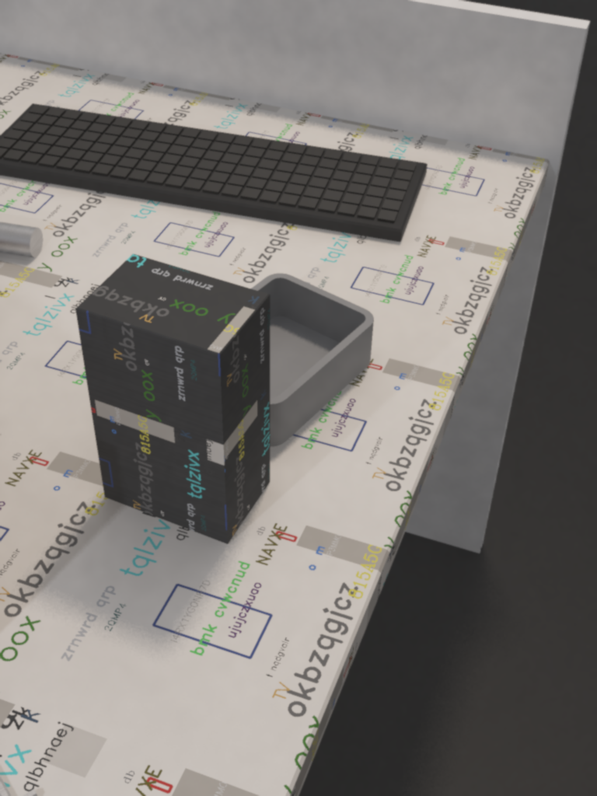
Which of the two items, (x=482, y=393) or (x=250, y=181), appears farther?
(x=482, y=393)

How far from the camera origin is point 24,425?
79.1 centimetres

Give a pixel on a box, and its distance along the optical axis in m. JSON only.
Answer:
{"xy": [179, 393], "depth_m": 0.634}

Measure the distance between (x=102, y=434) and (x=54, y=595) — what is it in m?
0.107

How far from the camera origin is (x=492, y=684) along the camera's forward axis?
4.460 feet

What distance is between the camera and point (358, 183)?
1027mm

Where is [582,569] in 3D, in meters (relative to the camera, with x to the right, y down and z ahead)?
(0.403, 0.243, 1.501)

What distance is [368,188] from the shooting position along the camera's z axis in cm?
102.5

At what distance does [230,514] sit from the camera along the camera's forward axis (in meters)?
0.695

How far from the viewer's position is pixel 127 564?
0.695 meters

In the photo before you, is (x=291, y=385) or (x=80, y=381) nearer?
(x=291, y=385)

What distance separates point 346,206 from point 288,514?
0.374m

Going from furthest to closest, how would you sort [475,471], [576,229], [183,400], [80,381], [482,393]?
[576,229] → [475,471] → [482,393] → [80,381] → [183,400]

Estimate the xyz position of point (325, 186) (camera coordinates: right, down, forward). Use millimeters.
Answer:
(26, -204, 1021)

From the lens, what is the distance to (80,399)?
0.814 m

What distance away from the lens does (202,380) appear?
2.027 ft

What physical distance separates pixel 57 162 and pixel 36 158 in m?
0.022

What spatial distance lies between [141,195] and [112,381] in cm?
41.5
